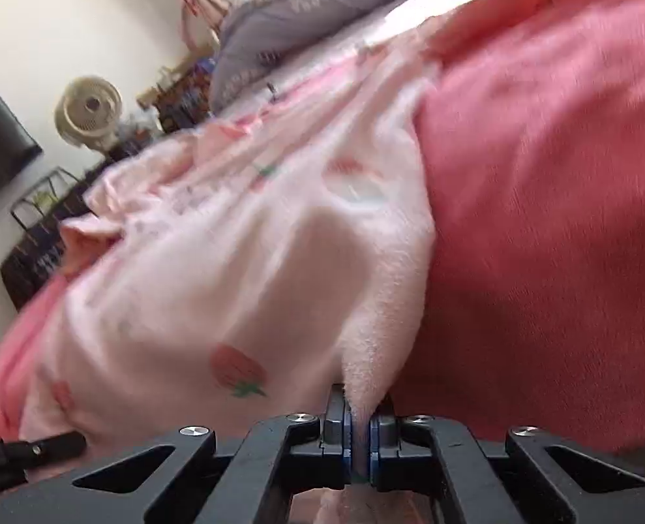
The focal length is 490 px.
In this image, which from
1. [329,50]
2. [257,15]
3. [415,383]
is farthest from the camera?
[257,15]

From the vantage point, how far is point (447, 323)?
16.7 cm

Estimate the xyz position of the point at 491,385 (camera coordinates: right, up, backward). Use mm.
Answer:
(58, -43, -158)

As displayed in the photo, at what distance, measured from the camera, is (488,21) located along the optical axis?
295mm

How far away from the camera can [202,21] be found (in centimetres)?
261.5

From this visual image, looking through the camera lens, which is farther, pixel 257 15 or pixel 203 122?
pixel 203 122

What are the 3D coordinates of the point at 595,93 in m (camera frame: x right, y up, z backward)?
(0.101, 0.064, -0.155)

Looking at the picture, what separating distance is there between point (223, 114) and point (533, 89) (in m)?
1.08

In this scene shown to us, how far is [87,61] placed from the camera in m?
2.16

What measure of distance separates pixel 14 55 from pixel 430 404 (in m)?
2.43

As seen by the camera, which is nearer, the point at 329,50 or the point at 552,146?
the point at 552,146

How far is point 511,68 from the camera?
0.20 m

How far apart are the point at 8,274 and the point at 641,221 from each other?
1.87 meters

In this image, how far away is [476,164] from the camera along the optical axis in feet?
0.58

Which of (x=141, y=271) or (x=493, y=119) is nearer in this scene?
(x=493, y=119)

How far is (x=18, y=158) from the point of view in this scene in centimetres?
166.9

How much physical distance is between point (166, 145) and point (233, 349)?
61.1cm

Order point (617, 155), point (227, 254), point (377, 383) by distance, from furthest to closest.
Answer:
1. point (227, 254)
2. point (617, 155)
3. point (377, 383)

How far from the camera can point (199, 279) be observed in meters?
0.26

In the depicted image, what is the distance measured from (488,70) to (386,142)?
65 millimetres

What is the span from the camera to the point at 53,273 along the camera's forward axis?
1.50m

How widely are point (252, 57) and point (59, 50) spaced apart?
1.45 metres

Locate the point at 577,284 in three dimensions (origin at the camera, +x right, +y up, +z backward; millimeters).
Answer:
(81, -7, -141)
